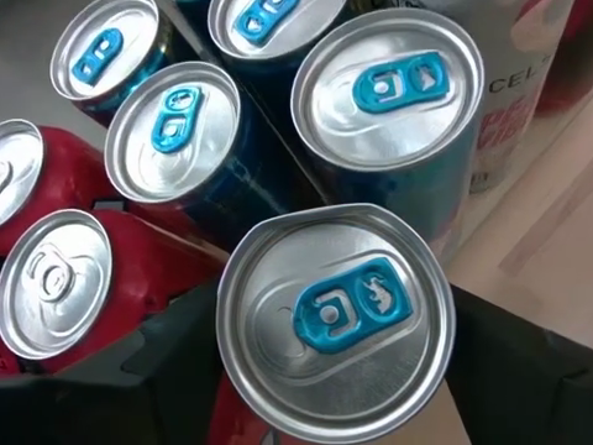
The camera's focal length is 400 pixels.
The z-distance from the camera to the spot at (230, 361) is 8.2 cm.
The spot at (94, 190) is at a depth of 18.0 cm.
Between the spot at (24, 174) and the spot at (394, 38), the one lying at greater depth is the spot at (24, 174).
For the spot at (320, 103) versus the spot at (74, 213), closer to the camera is the spot at (320, 103).
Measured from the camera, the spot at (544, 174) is 26.0 cm away.
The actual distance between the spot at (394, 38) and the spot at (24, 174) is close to 15.6 cm.
